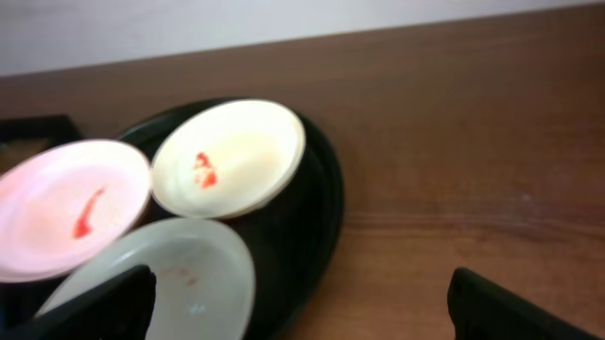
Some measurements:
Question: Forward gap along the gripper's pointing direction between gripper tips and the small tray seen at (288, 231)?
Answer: 17.2 cm along the approach axis.

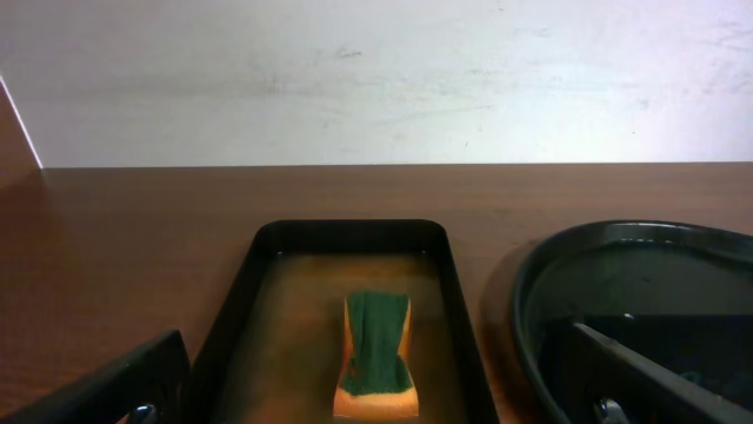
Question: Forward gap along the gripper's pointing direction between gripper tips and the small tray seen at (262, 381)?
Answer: 12.6 cm along the approach axis.

